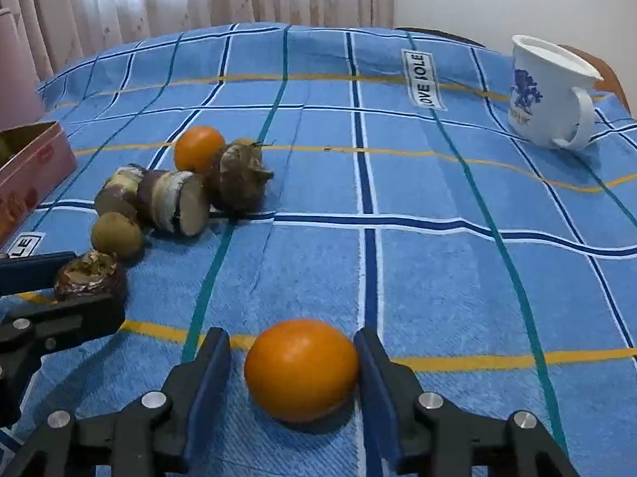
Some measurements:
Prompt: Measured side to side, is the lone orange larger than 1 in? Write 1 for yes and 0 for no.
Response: 1

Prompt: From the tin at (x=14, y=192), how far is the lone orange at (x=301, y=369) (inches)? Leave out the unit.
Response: 9.9

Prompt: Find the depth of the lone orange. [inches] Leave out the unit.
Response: 3.6

